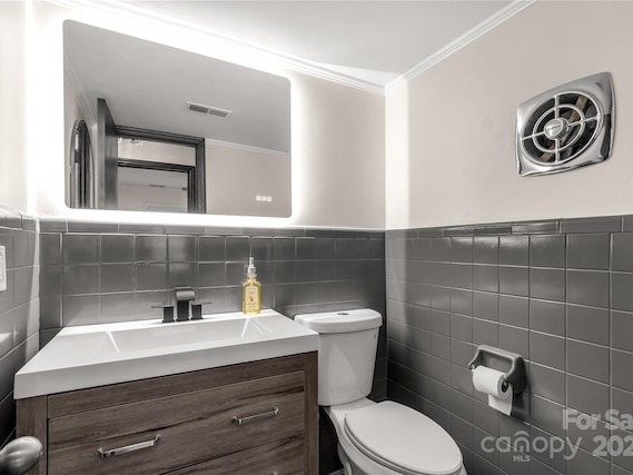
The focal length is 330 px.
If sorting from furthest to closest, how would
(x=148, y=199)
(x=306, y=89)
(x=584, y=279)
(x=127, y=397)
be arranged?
(x=306, y=89) → (x=148, y=199) → (x=584, y=279) → (x=127, y=397)

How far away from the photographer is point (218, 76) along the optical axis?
155 centimetres

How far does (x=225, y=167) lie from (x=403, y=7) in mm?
1020

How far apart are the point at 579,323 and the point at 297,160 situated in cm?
136

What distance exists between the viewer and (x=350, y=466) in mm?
1357

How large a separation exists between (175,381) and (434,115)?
1.62 metres

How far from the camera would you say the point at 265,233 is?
1607mm

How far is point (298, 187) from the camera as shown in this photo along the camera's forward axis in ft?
5.66

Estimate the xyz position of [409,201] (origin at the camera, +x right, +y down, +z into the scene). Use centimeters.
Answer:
(52, -20, 181)

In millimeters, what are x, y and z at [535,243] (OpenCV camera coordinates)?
(823, 21, 1214)

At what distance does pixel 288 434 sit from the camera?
43.8 inches

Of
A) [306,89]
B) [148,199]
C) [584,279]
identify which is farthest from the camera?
[306,89]

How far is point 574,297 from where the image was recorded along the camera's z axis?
1.09 meters

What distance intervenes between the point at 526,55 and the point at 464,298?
1029mm

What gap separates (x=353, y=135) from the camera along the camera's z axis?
1879 millimetres

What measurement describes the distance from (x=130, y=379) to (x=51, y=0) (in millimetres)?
1406

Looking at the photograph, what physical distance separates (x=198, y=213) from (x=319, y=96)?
909mm

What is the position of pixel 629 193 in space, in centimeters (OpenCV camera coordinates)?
(96, -14, 99)

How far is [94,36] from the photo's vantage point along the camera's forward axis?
4.29 ft

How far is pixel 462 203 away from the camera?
59.8 inches

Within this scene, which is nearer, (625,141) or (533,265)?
(625,141)

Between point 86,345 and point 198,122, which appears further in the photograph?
point 198,122

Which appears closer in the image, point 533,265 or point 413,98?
point 533,265
